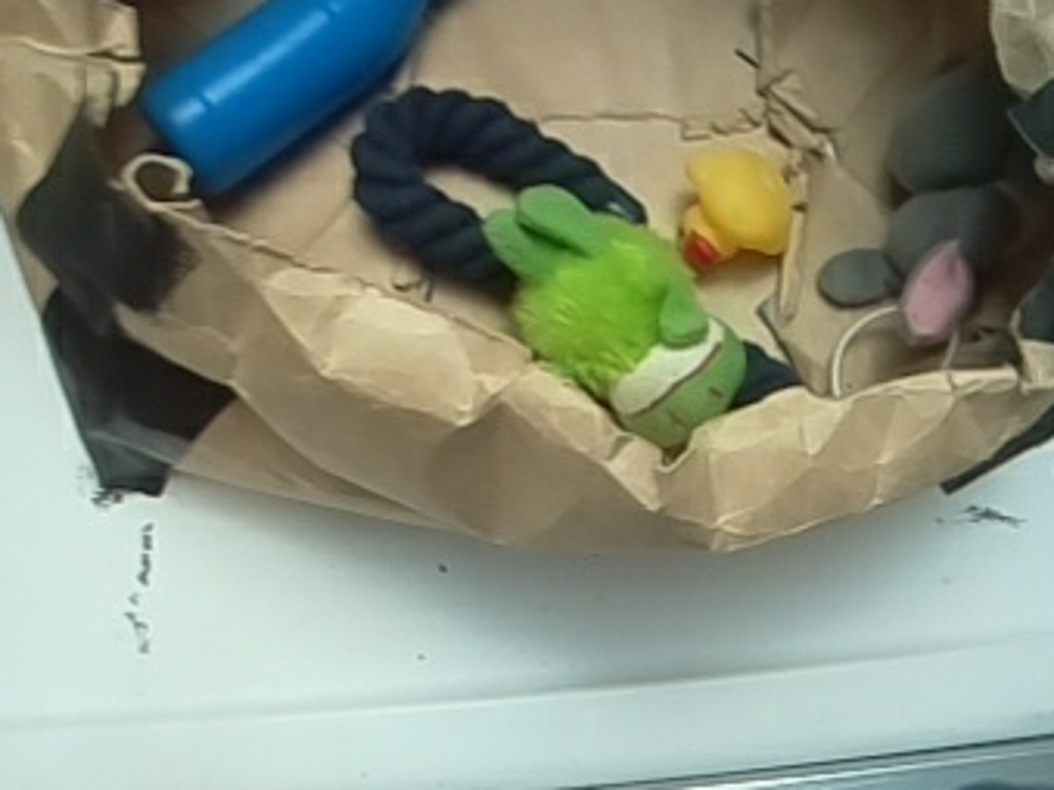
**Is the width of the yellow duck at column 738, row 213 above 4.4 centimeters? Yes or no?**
No

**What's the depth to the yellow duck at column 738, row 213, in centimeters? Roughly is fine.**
28 centimeters

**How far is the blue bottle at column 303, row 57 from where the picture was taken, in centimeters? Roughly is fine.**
28 centimeters

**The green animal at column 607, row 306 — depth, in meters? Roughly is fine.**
0.25 meters

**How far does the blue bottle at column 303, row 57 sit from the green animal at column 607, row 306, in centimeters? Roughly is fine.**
11 centimeters

